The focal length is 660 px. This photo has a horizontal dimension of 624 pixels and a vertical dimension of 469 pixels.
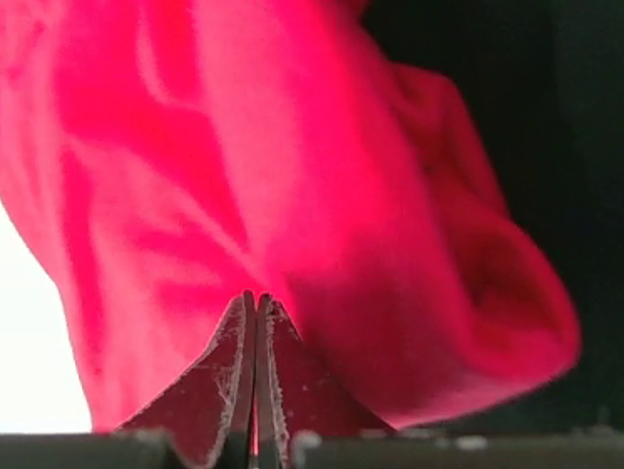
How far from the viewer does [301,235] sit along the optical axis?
0.14 meters

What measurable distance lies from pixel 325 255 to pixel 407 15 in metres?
0.07

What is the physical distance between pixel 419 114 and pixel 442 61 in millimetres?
22

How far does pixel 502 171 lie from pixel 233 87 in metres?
0.07

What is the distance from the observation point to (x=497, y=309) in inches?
5.63

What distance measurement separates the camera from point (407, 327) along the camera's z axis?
13.5 centimetres

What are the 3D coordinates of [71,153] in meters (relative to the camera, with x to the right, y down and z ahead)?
(-0.079, -0.027, 0.210)

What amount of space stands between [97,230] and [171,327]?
4.6 centimetres

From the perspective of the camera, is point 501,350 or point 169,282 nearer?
point 501,350

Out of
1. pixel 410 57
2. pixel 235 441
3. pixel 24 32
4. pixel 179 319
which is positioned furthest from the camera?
pixel 24 32

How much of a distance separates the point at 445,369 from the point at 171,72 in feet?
0.35

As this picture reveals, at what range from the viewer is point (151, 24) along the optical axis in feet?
0.57

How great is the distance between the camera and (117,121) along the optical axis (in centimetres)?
20.3

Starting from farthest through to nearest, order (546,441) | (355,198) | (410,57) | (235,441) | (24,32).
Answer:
(24,32) > (410,57) > (355,198) > (235,441) > (546,441)

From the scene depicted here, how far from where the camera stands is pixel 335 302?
13.9cm

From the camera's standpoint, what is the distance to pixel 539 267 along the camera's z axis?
139 millimetres

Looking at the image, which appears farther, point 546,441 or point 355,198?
point 355,198

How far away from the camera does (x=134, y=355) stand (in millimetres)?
211

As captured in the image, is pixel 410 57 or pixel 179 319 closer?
pixel 410 57

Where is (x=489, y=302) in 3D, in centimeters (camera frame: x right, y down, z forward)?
(3.8, 1.5, 14.4)

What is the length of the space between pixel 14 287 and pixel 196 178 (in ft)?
0.88

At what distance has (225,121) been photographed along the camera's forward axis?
0.15 m

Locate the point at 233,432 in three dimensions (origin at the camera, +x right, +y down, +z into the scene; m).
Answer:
(-0.009, 0.023, 0.077)
